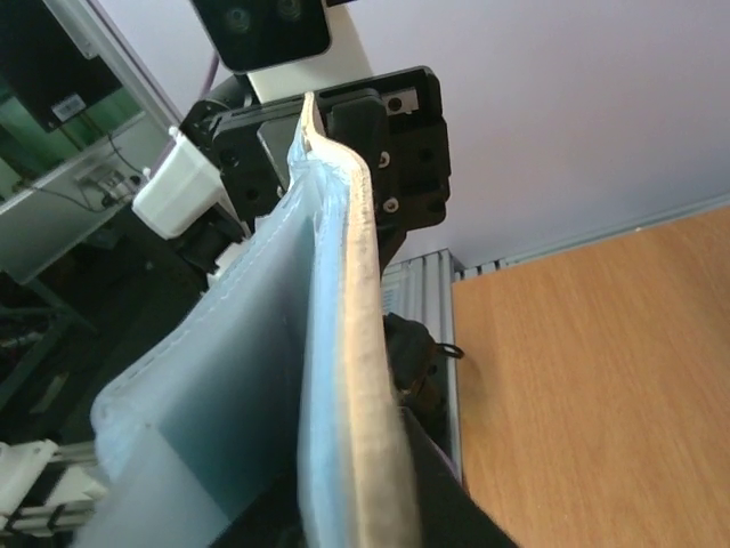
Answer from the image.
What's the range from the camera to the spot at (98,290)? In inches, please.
About 153.3 in.
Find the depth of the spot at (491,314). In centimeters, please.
The depth is 63.9 cm.
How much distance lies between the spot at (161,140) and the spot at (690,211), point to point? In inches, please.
About 34.6 in, straight-line.
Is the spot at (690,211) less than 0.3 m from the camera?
No
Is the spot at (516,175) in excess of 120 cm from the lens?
No
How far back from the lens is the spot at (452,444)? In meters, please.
The spot at (452,444) sits about 0.517 m away.
